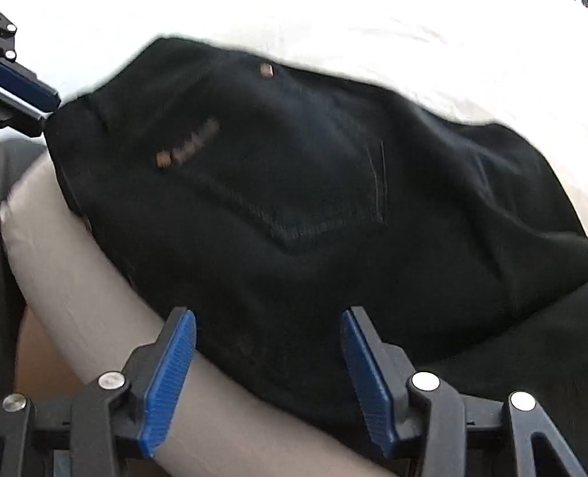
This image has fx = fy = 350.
[INFO] camera-nearest of the spot at (125,135) and the bed at (466,16): spot at (125,135)
[INFO] foreground pick, the folded pants at (295,193) vs the spot at (40,11): folded pants at (295,193)
[INFO] distance between the spot at (40,11) and the folded pants at (295,193) (inches): 33.0
[INFO] est. distance the spot at (125,135) to the bed at (466,16) (inches): 20.3
[INFO] depth reading for the spot at (323,476) (inches): 5.8
